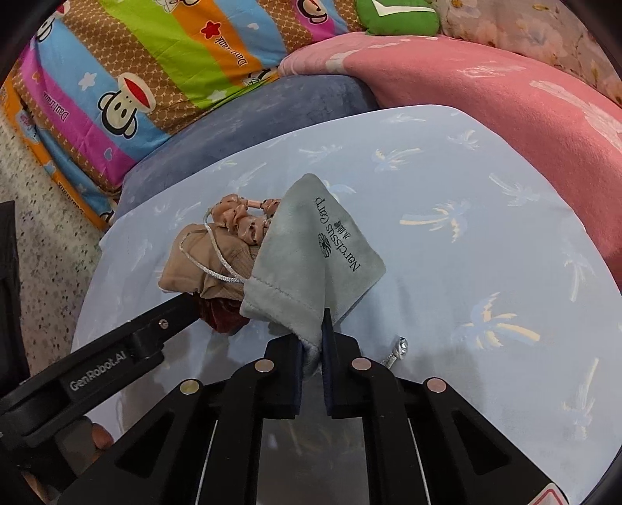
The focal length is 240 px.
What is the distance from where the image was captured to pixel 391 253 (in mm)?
150

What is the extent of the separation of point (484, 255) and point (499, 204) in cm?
5.6

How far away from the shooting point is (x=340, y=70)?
469mm

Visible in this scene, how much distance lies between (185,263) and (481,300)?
184 mm

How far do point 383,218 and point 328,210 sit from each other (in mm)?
61

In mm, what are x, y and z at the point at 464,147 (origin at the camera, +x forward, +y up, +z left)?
(189, 115, -154)

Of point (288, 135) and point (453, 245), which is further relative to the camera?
point (288, 135)

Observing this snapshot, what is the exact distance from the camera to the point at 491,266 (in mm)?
121

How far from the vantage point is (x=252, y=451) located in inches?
1.75

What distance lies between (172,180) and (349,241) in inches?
16.88

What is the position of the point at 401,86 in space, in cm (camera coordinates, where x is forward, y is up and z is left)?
(35.6, 34.3, -17.4)

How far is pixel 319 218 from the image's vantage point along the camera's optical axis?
0.120 metres

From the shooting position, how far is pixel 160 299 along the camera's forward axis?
7.57 inches

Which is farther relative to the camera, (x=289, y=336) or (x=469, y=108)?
(x=469, y=108)

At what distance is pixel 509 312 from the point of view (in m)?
0.102

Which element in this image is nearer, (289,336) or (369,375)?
(369,375)

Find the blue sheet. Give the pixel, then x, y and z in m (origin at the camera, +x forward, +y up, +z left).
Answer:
[466, 194], at (0.157, 0.053, -0.121)

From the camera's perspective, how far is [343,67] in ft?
1.488

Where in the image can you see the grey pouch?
(315, 252)
